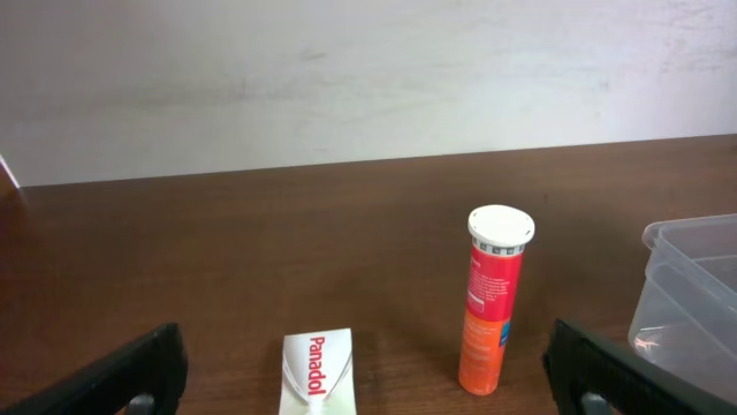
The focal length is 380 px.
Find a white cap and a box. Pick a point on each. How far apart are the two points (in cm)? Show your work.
White cap: at (500, 225), depth ≈ 20.0 cm
Box: at (318, 352), depth ≈ 26.2 cm
Offset across the image ≈ 14.0 cm
Depth offset = 26.2 - 20.0 = 6.2 cm
Straight-line distance = √(offset across the image² + depth offset²) = √(14.0² + 6.2²) = 15.3 cm
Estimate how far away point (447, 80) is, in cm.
57.1
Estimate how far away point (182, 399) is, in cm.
26.9
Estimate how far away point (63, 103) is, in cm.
55.2
